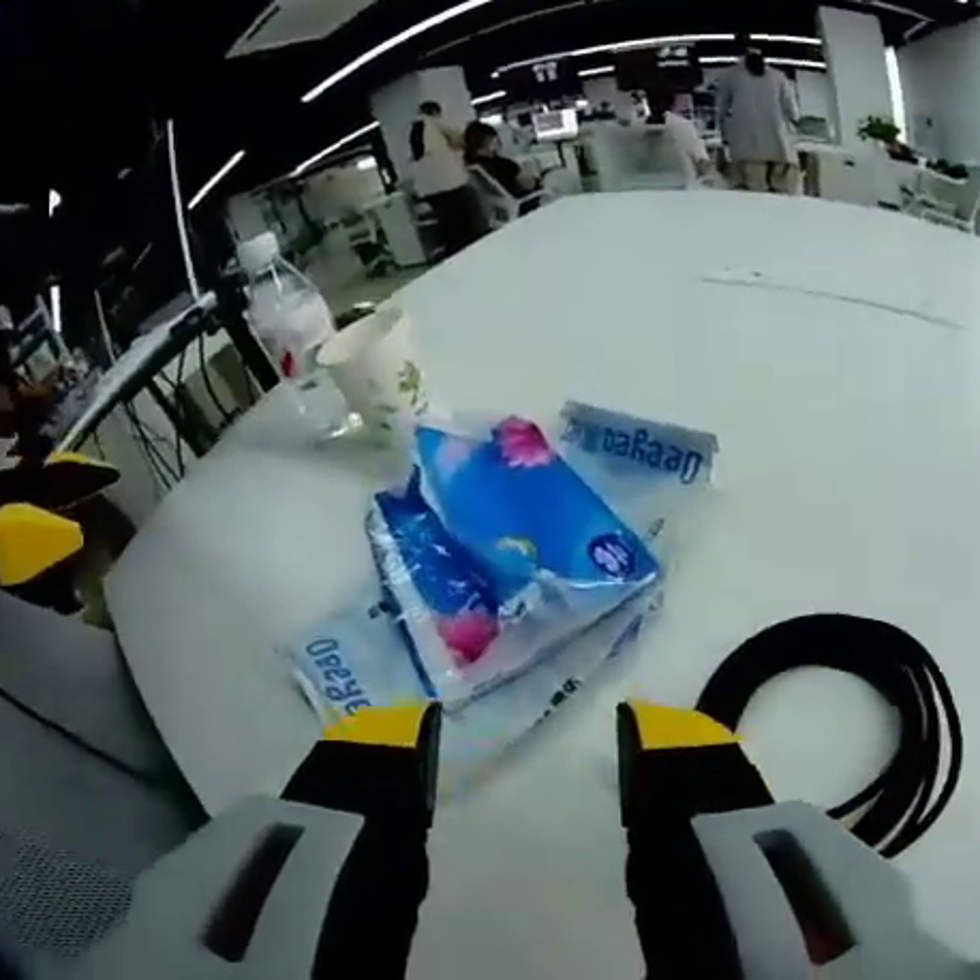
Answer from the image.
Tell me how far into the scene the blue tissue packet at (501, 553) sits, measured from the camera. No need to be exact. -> 18 centimeters
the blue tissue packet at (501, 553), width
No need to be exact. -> 11 centimeters
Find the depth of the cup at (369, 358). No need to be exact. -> 27 centimeters
